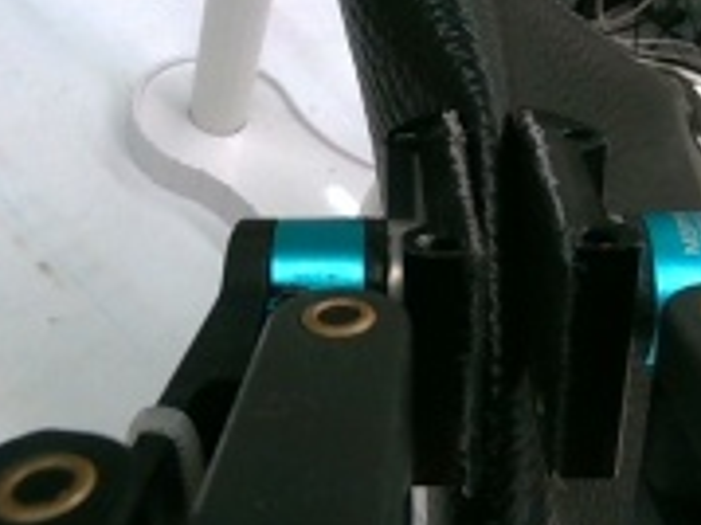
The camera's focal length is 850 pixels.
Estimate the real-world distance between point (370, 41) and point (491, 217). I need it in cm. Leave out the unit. 4.2
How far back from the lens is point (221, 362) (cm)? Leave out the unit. 8.3
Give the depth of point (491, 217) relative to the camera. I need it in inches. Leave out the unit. 4.2
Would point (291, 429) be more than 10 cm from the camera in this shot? No.
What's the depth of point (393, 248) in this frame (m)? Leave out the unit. 0.094
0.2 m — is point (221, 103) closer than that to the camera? No.
